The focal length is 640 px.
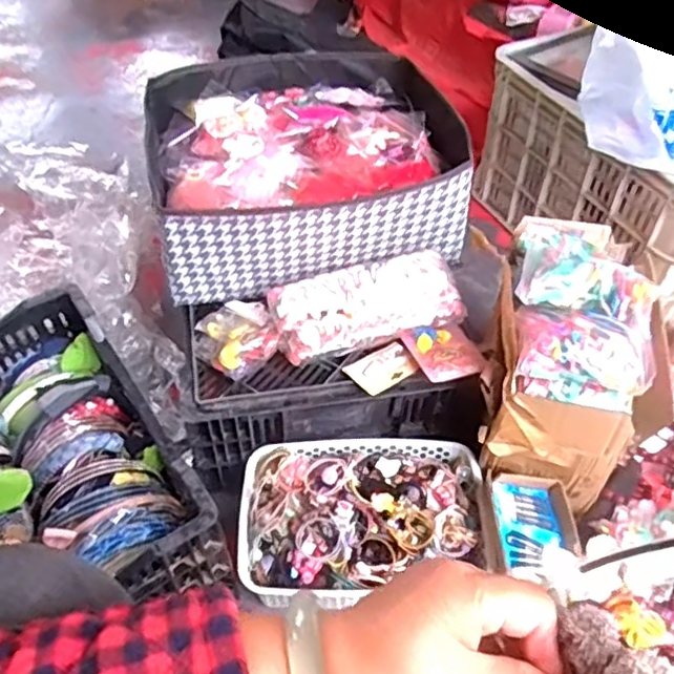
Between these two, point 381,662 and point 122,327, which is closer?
point 381,662

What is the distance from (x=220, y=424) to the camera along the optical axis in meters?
0.79

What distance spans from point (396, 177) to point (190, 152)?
0.913 feet

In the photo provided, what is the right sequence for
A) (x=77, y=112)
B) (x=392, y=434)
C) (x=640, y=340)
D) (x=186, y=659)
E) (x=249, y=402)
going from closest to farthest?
(x=186, y=659) → (x=640, y=340) → (x=249, y=402) → (x=392, y=434) → (x=77, y=112)

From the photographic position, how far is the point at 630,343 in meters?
0.71

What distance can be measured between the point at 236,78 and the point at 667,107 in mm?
604

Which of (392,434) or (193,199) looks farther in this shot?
(392,434)

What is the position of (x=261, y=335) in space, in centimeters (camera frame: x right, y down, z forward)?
(-9.3, -0.2, 79.8)

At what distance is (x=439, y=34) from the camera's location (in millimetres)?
1803

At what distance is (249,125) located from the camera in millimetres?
859

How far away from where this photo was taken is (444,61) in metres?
1.81

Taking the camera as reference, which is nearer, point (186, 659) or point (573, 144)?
point (186, 659)

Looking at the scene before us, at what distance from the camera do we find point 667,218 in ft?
3.11

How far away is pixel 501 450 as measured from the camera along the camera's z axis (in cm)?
74.9

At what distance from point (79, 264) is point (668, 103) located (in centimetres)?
87.2

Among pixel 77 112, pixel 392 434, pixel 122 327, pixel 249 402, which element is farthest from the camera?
pixel 77 112

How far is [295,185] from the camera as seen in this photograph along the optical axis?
0.81 meters

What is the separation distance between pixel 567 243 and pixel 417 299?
0.22 meters

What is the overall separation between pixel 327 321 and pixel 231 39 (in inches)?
39.70

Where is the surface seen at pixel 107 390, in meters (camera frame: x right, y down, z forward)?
(-0.282, 0.065, 0.792)

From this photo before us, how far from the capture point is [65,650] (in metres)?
0.26

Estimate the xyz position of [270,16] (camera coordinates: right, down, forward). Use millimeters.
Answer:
(-151, -725, 1459)

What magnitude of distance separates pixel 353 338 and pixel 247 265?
164 mm
